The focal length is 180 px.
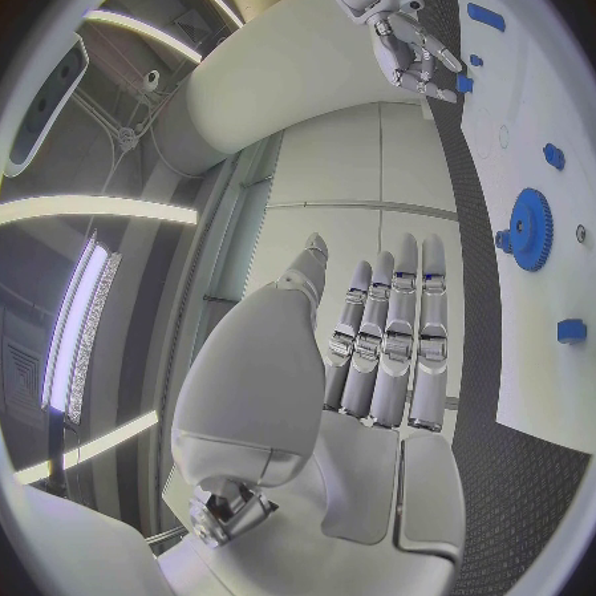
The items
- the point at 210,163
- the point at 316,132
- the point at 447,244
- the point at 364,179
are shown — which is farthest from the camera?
the point at 210,163

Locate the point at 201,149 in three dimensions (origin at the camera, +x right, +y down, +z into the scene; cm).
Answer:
(-98.0, -120.6, 144.8)

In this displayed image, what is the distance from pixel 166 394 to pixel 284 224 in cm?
178.0

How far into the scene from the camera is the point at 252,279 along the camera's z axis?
4.040 ft

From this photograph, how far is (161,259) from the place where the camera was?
1620 millimetres

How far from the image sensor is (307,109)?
1.131 m

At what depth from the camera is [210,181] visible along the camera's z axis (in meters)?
1.789

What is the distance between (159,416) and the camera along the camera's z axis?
1.407 m

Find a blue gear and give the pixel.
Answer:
[527, 227]

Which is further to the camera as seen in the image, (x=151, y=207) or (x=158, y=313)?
(x=158, y=313)

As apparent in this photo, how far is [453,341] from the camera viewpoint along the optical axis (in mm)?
676

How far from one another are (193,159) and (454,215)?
2325 millimetres

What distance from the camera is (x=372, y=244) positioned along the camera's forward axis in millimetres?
936

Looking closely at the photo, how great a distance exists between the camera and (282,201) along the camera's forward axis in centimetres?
127.4

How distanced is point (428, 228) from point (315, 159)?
0.889m

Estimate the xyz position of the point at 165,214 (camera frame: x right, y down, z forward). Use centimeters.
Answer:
(-116.2, -59.5, 127.8)

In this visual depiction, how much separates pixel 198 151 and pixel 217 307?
52.66 inches

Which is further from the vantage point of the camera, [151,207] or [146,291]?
[146,291]
